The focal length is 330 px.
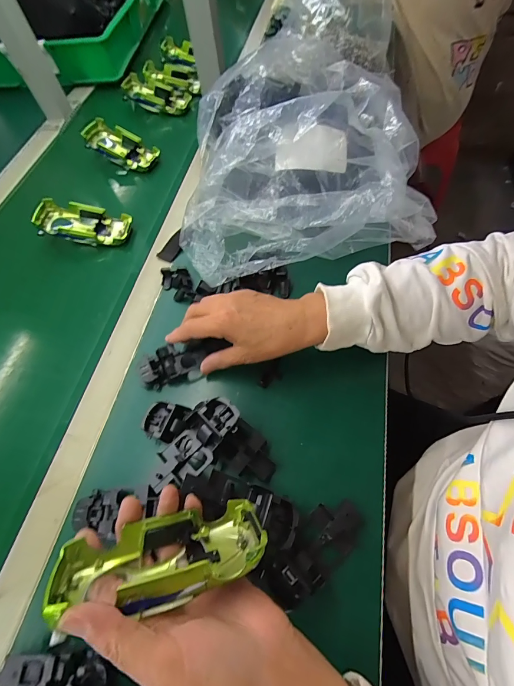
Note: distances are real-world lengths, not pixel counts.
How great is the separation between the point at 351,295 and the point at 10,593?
41.9cm

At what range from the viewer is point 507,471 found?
0.231 meters

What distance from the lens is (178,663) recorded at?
167 millimetres

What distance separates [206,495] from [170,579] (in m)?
0.084

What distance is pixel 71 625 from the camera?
16.7cm

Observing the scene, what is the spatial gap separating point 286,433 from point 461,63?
1123 mm

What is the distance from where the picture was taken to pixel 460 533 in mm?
280

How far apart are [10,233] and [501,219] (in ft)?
6.309

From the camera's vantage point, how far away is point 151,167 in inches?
23.38

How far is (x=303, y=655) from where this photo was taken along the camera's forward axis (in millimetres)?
198

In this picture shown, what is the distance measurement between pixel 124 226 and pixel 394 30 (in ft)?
2.714

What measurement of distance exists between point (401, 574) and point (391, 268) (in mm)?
308

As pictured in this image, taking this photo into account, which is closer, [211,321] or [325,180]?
[211,321]

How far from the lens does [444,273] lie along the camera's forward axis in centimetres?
30.5

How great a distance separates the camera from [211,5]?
1.608 ft

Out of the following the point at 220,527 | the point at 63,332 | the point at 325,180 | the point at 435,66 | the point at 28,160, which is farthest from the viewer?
the point at 435,66

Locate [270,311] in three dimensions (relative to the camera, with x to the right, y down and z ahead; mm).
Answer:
(14, -31, 326)

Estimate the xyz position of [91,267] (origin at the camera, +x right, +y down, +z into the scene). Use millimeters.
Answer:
(-256, -118, 509)

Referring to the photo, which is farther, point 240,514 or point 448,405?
point 448,405

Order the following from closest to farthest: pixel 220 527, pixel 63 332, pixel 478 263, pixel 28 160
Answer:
pixel 220 527, pixel 478 263, pixel 63 332, pixel 28 160

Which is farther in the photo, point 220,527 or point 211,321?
point 211,321

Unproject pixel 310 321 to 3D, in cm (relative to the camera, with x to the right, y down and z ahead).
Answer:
(5.2, -2.1, 32.1)

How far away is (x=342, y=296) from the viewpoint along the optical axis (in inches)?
12.49
